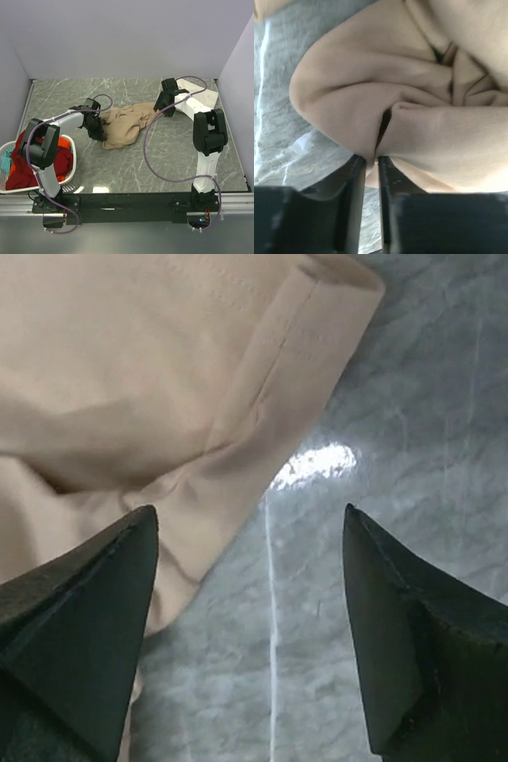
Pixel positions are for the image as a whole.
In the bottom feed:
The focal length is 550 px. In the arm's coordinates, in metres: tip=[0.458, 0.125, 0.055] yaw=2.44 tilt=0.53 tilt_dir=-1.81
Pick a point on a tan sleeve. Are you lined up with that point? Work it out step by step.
Tan sleeve: pixel (131, 332)
Spot straight below the gripper: (282, 465)
Error right in the image: about -0.050 m
Error up in the image: about 0.043 m
Image right, in the arm's axes = (cos(yaw), sin(yaw)) = (cos(2.44), sin(2.44)) = (-0.764, 0.645)
Image up, in the arm's axes = (-sin(yaw), cos(yaw)) = (-0.645, -0.764)
Move = error right * image right + error up * image up = -0.050 * (-0.764, 0.645) + 0.043 * (-0.645, -0.764) = (0.010, -0.065) m
Target = tip + move = (0.458, 0.125) + (0.010, -0.065) = (0.468, 0.060) m
Length of the move = sqrt(0.010^2 + (-0.065)^2) = 0.066 m
Lined up (within 0.02 m)? 0.066 >= 0.02, so no
